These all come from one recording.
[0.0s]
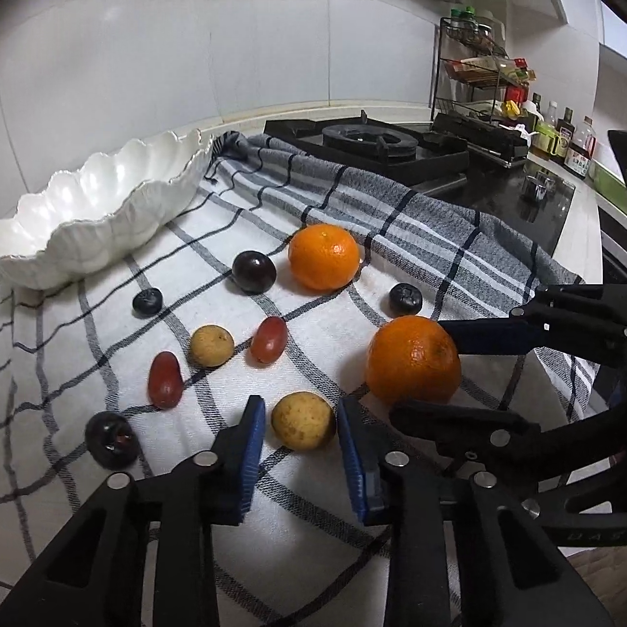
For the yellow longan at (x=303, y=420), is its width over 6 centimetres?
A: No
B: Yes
A: No

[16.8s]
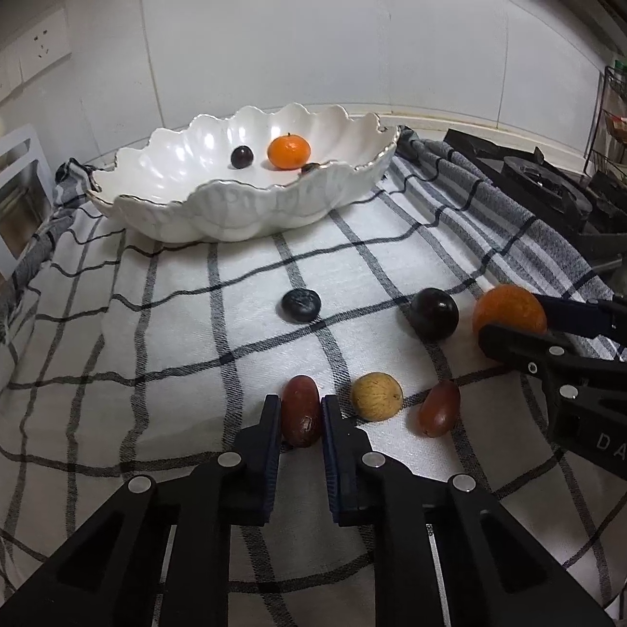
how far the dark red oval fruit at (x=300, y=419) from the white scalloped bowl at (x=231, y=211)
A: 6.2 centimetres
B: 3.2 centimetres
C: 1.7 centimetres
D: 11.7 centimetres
D: 11.7 centimetres

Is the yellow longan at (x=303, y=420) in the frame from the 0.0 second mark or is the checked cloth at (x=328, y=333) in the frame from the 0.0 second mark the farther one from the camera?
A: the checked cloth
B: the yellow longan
A: the checked cloth

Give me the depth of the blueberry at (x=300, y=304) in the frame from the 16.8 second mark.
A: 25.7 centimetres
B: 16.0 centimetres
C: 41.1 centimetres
B: 16.0 centimetres

